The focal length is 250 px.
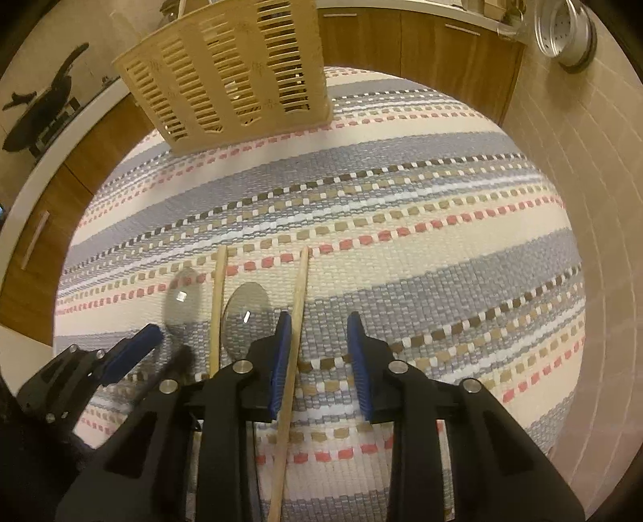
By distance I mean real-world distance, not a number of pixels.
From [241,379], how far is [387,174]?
6.74 inches

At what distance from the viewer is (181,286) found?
16.3 cm

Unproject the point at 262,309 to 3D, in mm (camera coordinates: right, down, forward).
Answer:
(-36, 30, 149)

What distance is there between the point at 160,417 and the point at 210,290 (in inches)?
4.54

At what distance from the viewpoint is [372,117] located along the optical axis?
21.4cm

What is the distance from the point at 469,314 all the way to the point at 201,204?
221 millimetres

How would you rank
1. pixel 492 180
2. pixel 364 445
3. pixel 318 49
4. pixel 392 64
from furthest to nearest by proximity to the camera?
pixel 392 64
pixel 492 180
pixel 318 49
pixel 364 445

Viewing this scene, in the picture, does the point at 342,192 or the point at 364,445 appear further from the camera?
the point at 342,192

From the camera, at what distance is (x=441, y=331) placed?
0.129 metres

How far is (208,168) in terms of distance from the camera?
0.214 m

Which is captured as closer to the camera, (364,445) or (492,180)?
(364,445)

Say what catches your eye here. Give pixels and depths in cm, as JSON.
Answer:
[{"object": "striped woven mat", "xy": [422, 225], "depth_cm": 15.9}, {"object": "slatted beige utensil basket", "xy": [237, 72], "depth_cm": 15.2}]

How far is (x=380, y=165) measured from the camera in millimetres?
185

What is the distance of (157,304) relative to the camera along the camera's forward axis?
16.0 centimetres

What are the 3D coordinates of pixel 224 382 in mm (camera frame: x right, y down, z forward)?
(-32, 40, 70)

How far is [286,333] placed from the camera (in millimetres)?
109

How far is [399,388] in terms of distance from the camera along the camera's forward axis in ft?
0.234

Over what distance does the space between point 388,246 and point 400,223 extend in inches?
0.80
